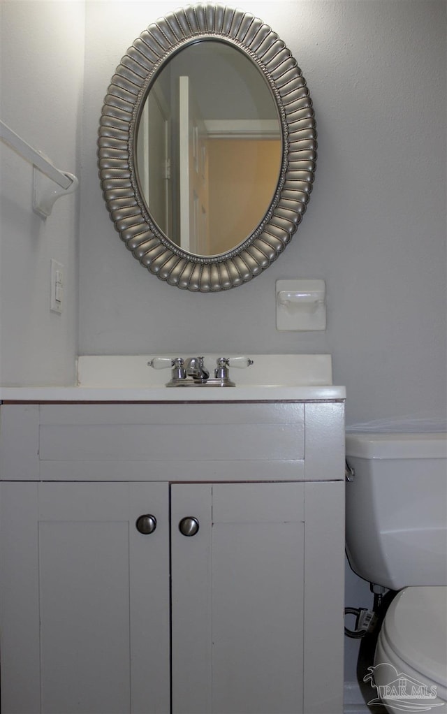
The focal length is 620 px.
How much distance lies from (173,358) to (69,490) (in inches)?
19.7

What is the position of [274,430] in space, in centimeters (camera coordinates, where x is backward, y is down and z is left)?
(-111, 13, -9)

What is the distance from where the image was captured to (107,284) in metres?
1.63

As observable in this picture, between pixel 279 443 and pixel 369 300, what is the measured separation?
634mm

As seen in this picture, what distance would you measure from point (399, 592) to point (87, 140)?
4.35 feet

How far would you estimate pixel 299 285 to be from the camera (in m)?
1.59

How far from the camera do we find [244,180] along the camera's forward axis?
1562 mm

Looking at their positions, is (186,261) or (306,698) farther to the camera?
(186,261)

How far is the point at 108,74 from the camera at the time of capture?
1.64m

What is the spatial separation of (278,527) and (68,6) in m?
1.33

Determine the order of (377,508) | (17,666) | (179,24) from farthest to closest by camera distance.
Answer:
1. (179,24)
2. (377,508)
3. (17,666)

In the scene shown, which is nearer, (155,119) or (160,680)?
(160,680)

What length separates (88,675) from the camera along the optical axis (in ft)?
3.59

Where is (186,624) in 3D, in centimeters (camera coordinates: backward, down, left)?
(-110, 48, 7)

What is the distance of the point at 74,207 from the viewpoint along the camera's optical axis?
5.22ft

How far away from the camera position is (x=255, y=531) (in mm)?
1102

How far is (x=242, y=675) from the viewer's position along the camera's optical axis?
109 cm

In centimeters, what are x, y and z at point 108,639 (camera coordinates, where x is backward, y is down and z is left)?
(-109, 50, 20)

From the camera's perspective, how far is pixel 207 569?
3.61ft

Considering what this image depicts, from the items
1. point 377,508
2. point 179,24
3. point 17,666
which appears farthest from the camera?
point 179,24

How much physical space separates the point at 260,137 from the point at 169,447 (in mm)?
874

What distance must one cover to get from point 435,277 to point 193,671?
1.09 meters
